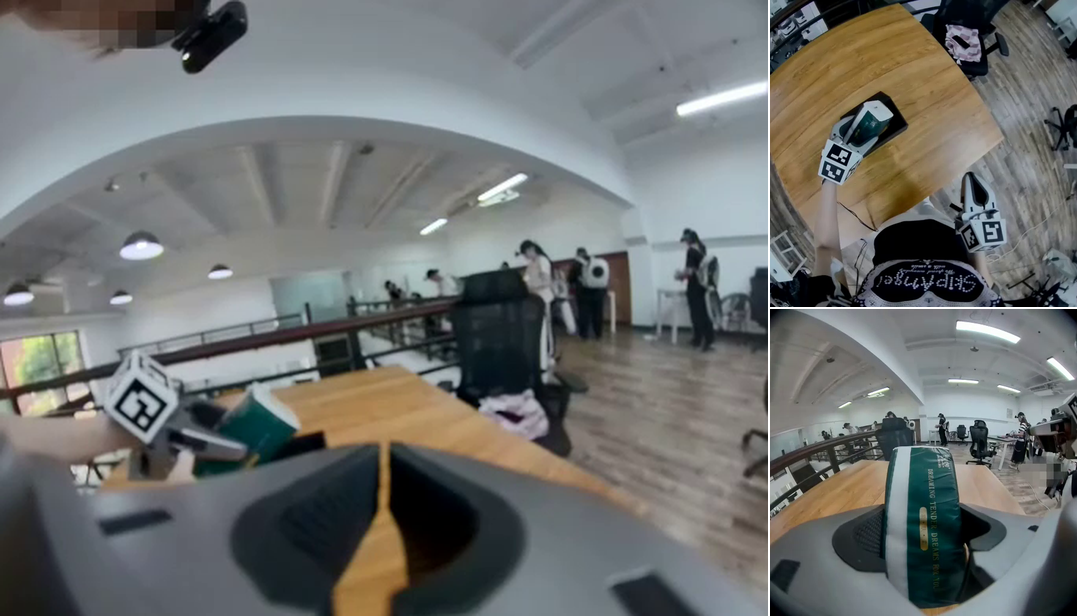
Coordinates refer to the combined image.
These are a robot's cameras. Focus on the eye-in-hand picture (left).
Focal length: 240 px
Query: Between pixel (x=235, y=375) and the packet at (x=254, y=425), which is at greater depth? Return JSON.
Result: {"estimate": "pixel (x=235, y=375)"}
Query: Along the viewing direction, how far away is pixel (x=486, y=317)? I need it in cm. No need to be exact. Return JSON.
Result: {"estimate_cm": 117}
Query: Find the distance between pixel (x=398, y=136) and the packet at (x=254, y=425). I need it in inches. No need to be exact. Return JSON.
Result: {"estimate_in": 68}
